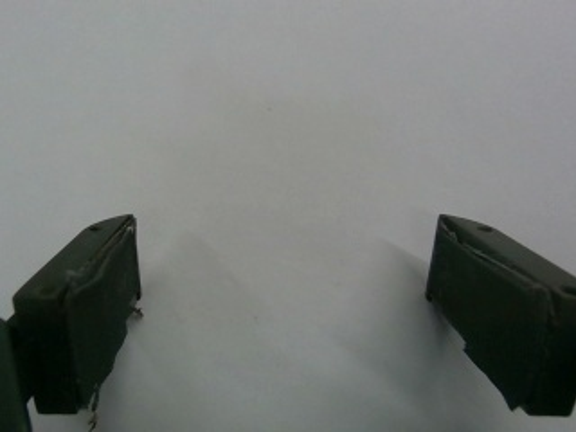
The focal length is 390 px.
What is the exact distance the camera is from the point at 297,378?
0.095 metres

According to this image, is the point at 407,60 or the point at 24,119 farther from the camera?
the point at 407,60

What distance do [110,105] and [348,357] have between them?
0.112 m

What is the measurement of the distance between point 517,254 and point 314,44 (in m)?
0.115

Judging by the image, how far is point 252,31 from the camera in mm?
156

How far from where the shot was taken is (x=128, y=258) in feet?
0.262

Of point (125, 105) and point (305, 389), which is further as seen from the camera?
point (125, 105)

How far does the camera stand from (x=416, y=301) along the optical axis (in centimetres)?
10.9

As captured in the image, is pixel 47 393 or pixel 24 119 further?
pixel 24 119

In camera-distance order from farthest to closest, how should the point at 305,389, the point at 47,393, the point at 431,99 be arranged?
the point at 431,99 > the point at 305,389 > the point at 47,393

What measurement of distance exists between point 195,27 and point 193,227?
0.091 m

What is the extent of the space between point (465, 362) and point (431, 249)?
3.1 centimetres

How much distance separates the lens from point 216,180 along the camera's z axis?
0.120m

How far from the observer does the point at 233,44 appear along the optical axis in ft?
0.497

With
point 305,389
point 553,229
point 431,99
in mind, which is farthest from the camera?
point 431,99

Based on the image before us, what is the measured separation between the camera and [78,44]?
14.6 centimetres

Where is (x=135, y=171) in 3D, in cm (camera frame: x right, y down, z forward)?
(-4.8, -1.4, 11.9)

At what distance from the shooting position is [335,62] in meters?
0.152

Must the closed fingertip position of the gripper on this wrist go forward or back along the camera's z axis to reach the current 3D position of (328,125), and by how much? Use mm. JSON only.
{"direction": "forward", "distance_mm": 22}

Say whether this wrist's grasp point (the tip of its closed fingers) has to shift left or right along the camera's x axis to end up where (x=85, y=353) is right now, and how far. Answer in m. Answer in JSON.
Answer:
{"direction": "left", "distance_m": 0.031}

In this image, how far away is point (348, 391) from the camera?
96 millimetres

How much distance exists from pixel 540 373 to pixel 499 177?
0.081 metres

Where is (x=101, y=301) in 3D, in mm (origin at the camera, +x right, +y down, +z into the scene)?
(-33, 15, 66)

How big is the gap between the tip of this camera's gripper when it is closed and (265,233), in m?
0.005

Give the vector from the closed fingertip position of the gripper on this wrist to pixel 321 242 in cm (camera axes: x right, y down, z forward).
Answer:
(1.1, 0.1, 0.1)

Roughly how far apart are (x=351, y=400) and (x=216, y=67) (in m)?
0.119

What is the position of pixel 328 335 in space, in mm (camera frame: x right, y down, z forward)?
(10, 31, 101)
